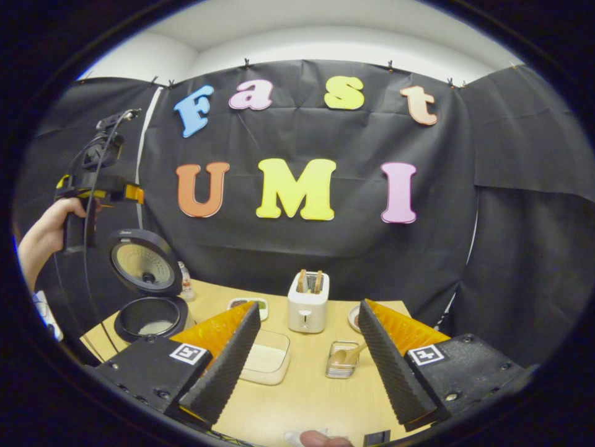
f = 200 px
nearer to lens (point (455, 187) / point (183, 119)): point (455, 187)
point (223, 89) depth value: 853 millimeters
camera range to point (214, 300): 752 millimeters
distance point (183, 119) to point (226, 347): 1232 millimeters
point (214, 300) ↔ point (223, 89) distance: 1265 millimeters
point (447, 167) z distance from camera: 737 millimeters
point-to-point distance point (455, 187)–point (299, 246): 840 millimeters
